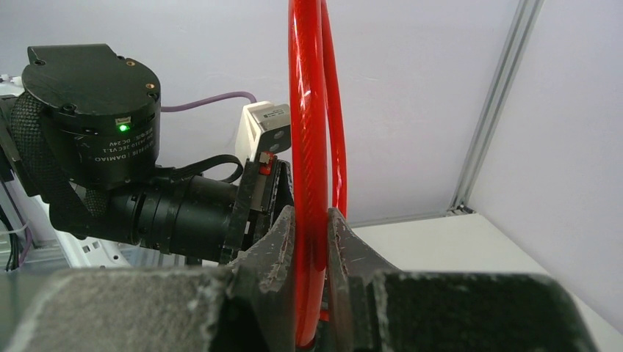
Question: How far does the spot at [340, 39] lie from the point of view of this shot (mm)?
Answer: Roughly 597 mm.

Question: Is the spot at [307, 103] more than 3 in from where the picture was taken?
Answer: Yes.

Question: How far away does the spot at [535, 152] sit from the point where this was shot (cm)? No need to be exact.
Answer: Roughly 68 cm.

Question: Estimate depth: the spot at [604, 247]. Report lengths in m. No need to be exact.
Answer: Roughly 0.57 m.

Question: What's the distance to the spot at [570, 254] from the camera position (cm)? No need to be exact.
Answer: Roughly 62 cm.

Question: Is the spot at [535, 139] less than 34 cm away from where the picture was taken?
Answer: No.

